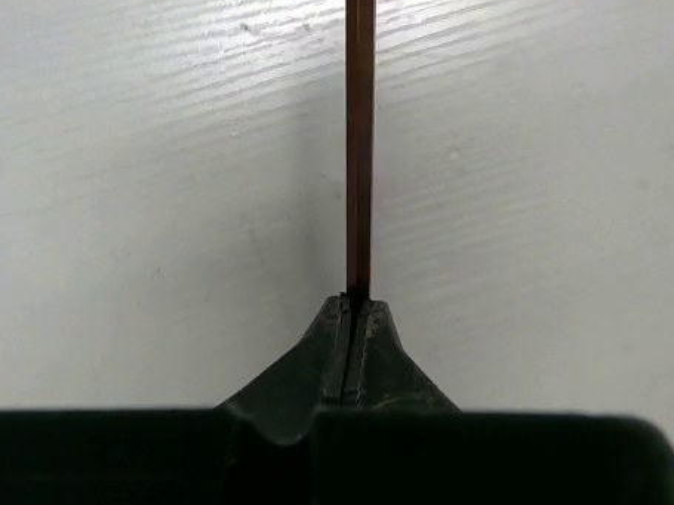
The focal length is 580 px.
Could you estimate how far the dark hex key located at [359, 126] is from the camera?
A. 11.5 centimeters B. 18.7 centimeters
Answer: B
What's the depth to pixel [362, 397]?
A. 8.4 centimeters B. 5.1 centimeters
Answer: A
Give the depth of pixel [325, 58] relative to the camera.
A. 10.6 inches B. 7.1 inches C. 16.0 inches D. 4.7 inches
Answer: B
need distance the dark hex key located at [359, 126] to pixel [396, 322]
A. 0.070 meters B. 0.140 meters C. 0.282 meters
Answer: A
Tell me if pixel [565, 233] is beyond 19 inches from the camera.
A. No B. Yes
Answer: A
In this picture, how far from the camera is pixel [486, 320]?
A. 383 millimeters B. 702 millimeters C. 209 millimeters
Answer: C
